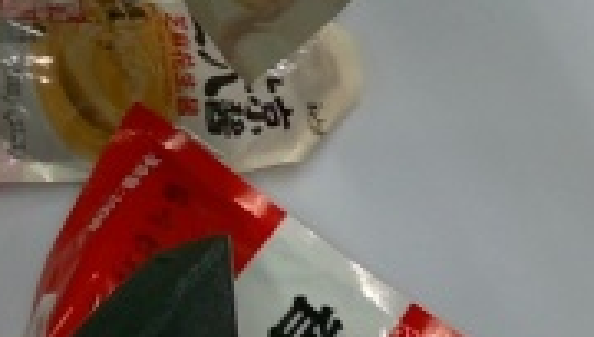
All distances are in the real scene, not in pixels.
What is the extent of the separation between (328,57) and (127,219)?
110 millimetres

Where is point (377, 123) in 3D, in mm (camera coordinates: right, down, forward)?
(35, -19, 306)

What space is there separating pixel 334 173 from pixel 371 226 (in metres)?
0.026

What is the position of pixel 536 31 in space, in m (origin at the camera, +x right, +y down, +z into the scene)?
(0.117, -0.067, 0.342)

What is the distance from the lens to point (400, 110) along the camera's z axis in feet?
1.018

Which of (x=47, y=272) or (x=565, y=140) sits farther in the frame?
(x=565, y=140)

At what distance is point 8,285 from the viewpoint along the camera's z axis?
0.258 metres

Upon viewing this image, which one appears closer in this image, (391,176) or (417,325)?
(417,325)

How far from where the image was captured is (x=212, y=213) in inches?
10.33

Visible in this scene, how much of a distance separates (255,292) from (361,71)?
0.115 meters

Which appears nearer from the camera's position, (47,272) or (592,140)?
(47,272)

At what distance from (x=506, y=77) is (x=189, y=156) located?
0.151 metres

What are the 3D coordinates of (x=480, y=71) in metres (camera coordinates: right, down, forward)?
(0.085, -0.045, 0.326)

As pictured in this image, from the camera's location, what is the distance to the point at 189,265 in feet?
0.288

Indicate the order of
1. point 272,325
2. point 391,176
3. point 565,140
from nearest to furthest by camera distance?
point 272,325 < point 391,176 < point 565,140

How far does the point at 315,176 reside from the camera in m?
0.291

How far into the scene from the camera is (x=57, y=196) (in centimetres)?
27.5

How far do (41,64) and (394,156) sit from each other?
5.34 inches

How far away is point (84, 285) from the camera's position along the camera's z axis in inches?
9.30

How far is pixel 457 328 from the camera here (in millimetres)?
268

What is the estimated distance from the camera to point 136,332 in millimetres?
73

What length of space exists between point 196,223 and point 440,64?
0.452 feet

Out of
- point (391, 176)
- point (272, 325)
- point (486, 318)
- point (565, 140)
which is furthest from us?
point (565, 140)
